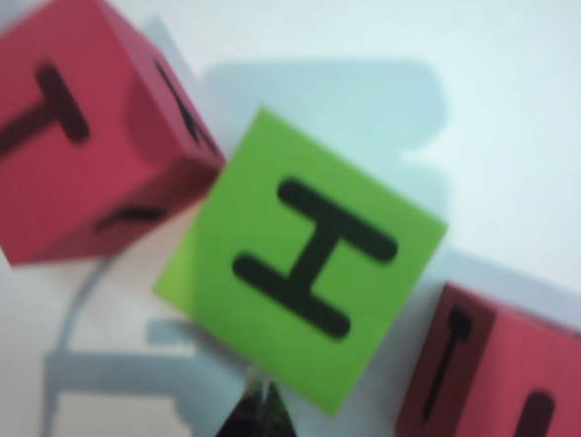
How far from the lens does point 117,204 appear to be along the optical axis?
0.362 ft

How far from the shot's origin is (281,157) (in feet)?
0.345

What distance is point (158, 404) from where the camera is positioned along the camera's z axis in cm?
15.9

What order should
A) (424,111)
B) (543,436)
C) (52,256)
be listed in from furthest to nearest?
(424,111) > (52,256) > (543,436)

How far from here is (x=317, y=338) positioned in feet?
0.342

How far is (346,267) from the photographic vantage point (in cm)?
10.3

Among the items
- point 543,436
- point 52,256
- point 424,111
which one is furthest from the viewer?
point 424,111

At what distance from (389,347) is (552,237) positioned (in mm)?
64

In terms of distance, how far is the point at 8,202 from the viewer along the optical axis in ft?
0.365

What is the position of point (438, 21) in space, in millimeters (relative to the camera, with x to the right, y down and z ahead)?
(49, -65, 149)

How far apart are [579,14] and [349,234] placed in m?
0.114

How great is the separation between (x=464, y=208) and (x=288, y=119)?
0.216 feet

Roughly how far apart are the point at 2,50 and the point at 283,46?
82 millimetres

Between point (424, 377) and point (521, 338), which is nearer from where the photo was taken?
point (521, 338)

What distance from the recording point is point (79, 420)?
0.162 meters

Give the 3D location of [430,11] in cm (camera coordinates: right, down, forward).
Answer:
(4.6, -6.8, 14.9)

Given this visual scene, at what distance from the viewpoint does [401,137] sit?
5.92 inches

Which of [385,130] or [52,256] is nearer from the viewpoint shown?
[52,256]

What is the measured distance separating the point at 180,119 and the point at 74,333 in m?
0.090

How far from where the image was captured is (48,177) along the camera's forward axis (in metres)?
0.110

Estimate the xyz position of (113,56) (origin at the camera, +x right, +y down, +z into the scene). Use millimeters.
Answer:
(-42, -38, 108)
